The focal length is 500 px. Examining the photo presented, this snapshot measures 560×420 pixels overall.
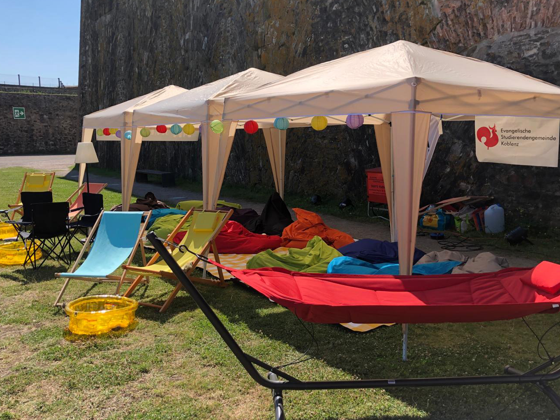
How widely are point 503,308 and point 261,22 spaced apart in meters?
11.8

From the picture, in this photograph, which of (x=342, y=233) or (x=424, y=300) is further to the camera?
(x=342, y=233)

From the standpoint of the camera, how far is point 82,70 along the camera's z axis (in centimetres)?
2581

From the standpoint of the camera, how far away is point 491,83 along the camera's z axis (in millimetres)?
4007

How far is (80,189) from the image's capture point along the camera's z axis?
819cm

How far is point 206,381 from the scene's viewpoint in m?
3.13

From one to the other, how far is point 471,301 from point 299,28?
389 inches

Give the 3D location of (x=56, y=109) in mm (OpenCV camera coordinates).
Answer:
(-14034, -6279, 31593)

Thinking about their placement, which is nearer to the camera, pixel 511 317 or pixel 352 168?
pixel 511 317

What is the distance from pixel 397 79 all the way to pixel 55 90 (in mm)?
35040

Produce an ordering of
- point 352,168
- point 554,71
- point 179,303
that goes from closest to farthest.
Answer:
point 179,303, point 554,71, point 352,168

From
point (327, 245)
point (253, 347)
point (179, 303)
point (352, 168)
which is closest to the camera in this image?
point (253, 347)

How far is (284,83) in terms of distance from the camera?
496 centimetres

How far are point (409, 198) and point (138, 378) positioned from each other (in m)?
2.16

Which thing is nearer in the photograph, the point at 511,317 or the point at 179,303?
the point at 511,317

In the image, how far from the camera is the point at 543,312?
268cm

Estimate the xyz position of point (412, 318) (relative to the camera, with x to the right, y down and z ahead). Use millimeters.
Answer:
(717, 586, 2684)

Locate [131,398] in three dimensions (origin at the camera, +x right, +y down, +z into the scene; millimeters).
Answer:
(-871, 1103, 2954)

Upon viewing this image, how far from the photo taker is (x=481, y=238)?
7.14m

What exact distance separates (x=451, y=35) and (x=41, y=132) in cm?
2889

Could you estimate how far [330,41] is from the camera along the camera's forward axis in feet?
35.1

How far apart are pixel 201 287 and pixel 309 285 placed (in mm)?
2200

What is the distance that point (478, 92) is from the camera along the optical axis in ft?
12.4
